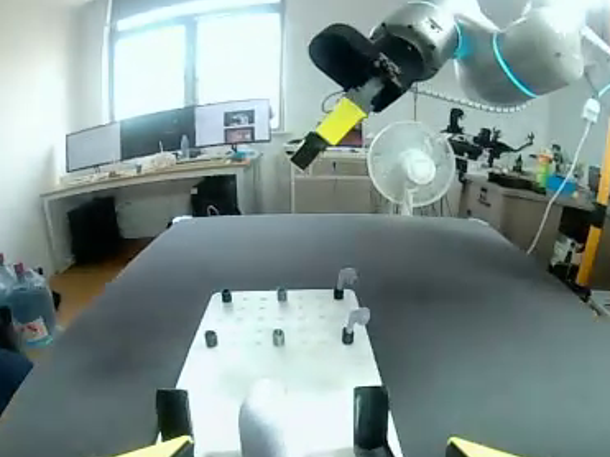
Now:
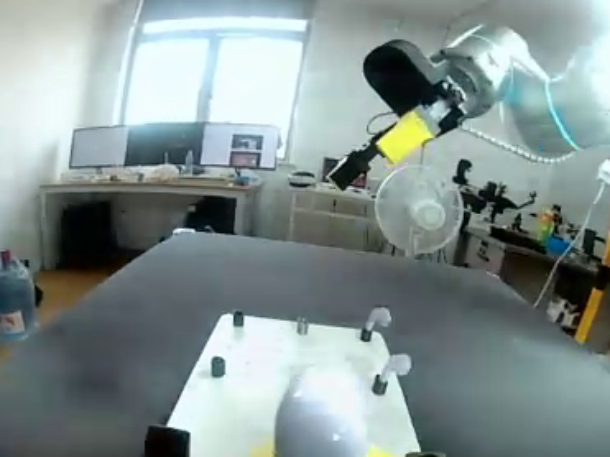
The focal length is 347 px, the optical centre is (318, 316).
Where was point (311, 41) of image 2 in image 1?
[287, 11]
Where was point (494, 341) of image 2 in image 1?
[470, 288]
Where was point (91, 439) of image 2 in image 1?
[112, 410]
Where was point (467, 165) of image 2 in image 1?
[459, 113]
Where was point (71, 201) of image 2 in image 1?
[74, 203]
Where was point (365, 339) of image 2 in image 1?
[338, 297]
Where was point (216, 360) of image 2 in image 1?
[208, 334]
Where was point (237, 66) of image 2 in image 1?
[217, 46]
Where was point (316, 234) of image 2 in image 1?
[319, 198]
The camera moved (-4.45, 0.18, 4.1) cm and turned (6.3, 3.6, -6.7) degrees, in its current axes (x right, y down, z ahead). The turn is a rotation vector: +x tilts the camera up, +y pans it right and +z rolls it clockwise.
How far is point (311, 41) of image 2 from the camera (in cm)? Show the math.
Same point in image 1: (287, 11)
Lens distortion: too large to triangulate
Depth ~ 215.2 cm
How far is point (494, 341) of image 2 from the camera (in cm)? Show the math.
Same point in image 1: (470, 288)
Lens distortion: too large to triangulate
Depth ~ 38.0 cm
